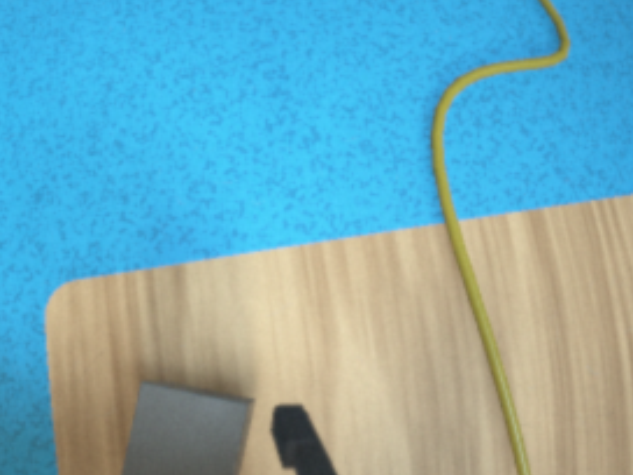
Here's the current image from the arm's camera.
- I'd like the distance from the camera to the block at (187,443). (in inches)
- 6.0 inches
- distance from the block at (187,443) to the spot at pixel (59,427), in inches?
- 2.8 inches
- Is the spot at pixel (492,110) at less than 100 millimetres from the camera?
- no
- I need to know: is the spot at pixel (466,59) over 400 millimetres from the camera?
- no
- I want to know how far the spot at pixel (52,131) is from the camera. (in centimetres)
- 21.6 centimetres
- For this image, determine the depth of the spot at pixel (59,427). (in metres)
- 0.183 metres
